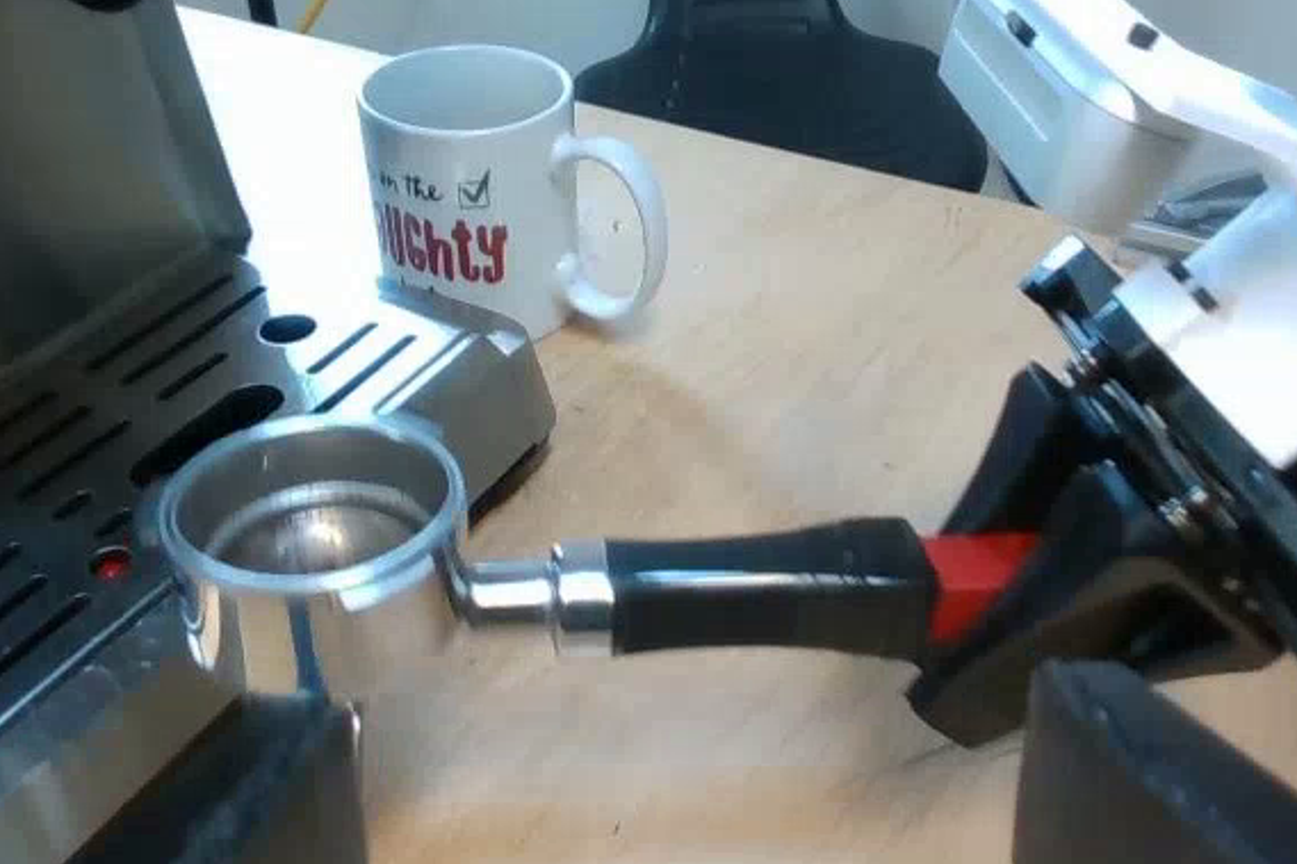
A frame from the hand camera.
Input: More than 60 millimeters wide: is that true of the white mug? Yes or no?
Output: Yes.
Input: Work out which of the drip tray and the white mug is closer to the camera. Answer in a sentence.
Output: The drip tray is nearer.
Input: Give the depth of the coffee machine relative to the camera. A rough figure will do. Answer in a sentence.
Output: The depth is 335 millimeters.
